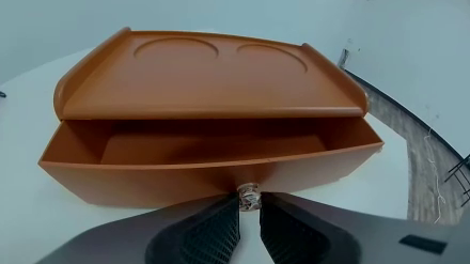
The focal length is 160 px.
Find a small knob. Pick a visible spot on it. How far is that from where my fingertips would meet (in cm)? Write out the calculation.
Where the fingertips would meet: pixel (260, 189), depth ~ 11.0 cm
Small knob: pixel (248, 196), depth ~ 8.2 cm
Ahead = object depth - fingertip depth = 8.2 - 11.0 = -2.8 cm
Right of the fingertips ~ -0.9 cm
Down from the fingertips ~ -1.0 cm
Distance = sqrt(ahead**2 + right**2 + down**2) = sqrt((-2.8)**2 + (-0.9)**2 + (-1.0)**2) = 3.1 cm
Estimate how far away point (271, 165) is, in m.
0.08
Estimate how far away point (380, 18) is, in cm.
200.5
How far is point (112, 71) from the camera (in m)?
0.10
